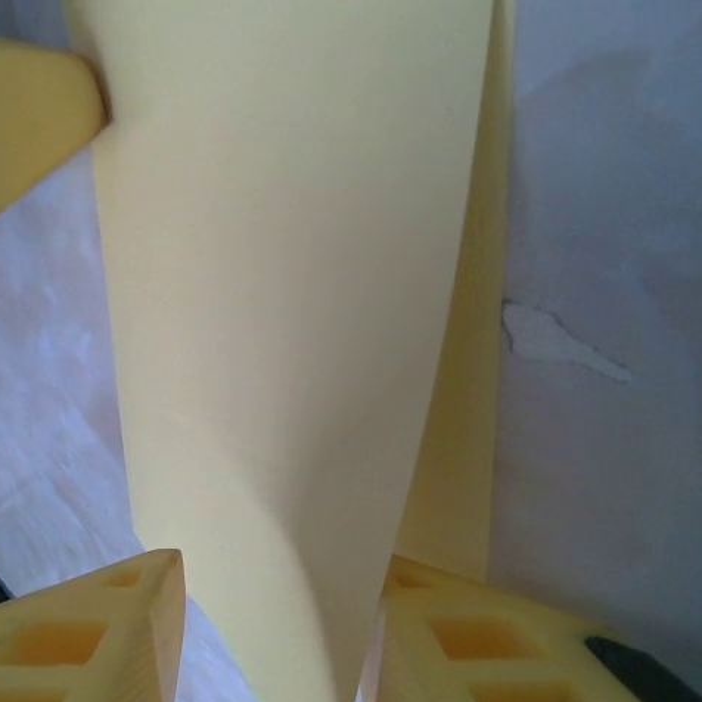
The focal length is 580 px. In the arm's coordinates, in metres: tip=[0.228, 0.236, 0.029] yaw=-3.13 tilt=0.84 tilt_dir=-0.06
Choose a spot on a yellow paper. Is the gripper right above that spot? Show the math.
Yellow paper: at (283, 158)
Where the gripper would land: (344, 529)
Error right in the picture ≈ -0.017 m
Error up in the picture ≈ 0.063 m
Picture right, in the arm's axes = (cos(yaw), sin(yaw)) = (cos(-3.13), sin(-3.13)) = (-1.000, -0.012)
Picture up, in the arm's axes = (-sin(yaw), cos(yaw)) = (0.012, -1.000)
Move = error right · picture right + error up · picture up = -0.017 · (-1.000, -0.012) + 0.063 · (0.012, -1.000) = (0.018, -0.063) m
Goal = tip + move = (0.228, 0.236) + (0.018, -0.063) = (0.246, 0.173) m
Length of the move = √(0.018² + (-0.063)²) = 0.066 m
Lined up (within 0.02 m)? 0.066 ≥ 0.02, so no
